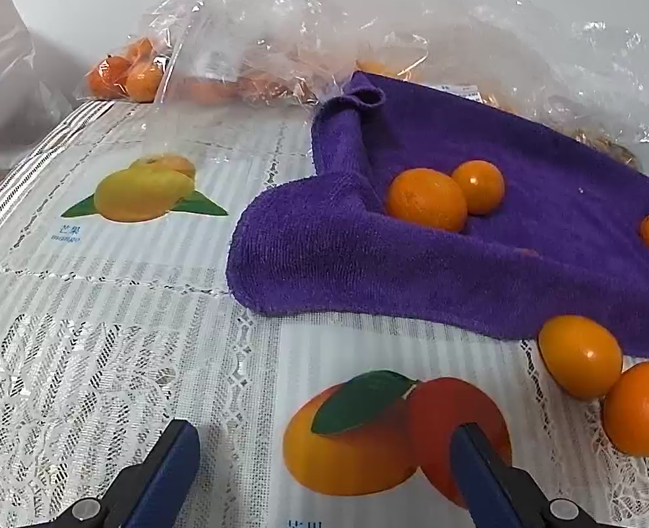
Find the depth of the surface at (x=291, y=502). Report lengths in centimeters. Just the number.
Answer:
10.4
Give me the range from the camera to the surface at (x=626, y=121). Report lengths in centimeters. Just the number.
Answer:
30.6
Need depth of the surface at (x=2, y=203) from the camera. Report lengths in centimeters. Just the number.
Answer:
18.3
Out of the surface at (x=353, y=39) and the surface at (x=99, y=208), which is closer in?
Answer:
surface at (x=99, y=208)
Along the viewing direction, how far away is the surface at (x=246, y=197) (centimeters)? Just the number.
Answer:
20.9
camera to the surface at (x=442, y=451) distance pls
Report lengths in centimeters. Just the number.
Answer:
12.3
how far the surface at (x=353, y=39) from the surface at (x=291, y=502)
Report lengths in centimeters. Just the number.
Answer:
33.6
